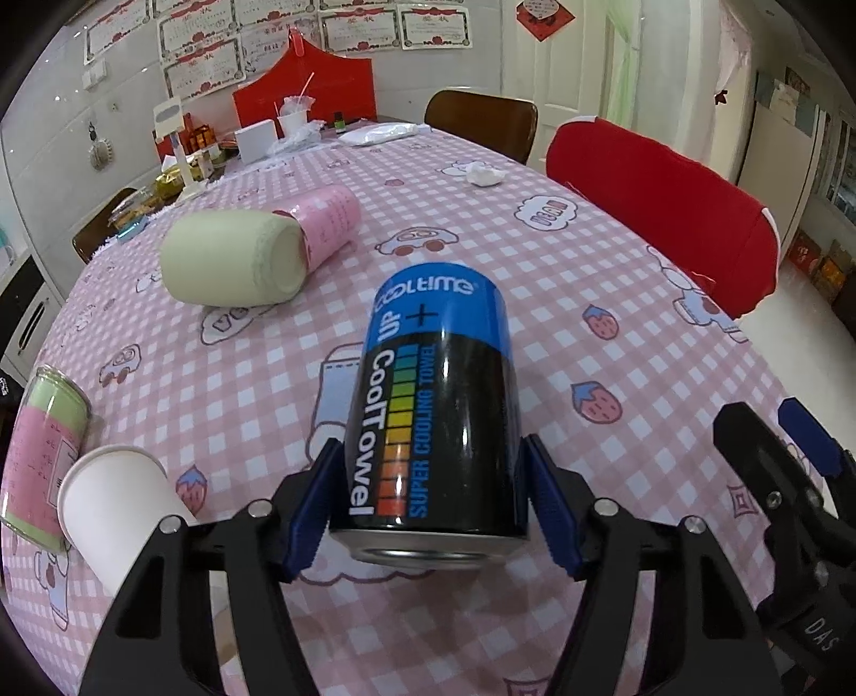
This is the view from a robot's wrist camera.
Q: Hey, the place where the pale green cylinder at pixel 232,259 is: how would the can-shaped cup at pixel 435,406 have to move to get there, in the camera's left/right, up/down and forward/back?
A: left: 12.8 cm; up: 7.7 cm; forward: 8.3 cm
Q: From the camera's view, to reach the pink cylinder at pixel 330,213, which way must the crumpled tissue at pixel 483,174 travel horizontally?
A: left
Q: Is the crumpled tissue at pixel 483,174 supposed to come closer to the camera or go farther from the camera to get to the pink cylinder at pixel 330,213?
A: closer
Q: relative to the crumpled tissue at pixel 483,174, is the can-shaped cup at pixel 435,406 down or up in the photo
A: down
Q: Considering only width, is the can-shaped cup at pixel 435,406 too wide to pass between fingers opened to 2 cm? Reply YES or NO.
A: YES
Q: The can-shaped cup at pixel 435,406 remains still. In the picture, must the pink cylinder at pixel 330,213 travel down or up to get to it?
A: down
